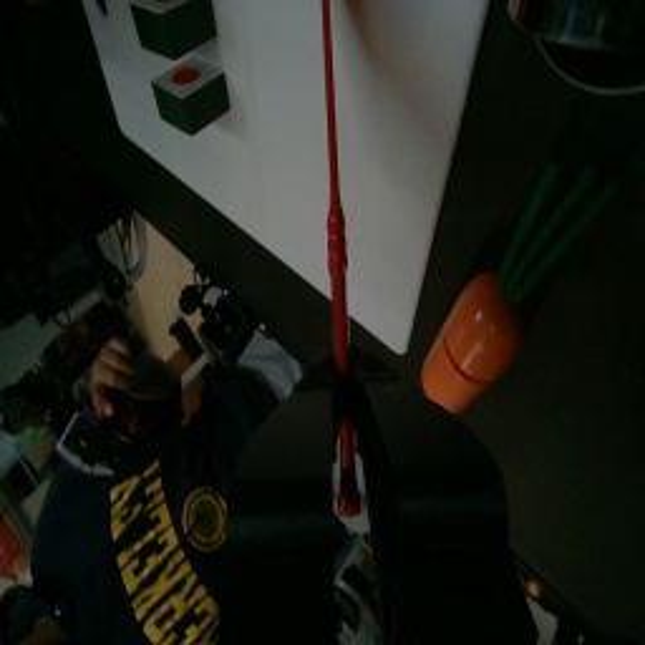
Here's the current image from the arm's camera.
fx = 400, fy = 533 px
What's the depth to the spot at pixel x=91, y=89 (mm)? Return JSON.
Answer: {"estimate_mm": 427}
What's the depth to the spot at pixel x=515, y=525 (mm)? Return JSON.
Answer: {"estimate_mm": 296}
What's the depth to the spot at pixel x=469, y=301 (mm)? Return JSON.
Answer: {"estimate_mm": 202}
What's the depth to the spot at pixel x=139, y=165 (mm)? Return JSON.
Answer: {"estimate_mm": 437}
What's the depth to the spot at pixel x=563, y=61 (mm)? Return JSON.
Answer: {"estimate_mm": 139}
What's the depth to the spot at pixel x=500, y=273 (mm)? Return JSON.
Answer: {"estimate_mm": 195}
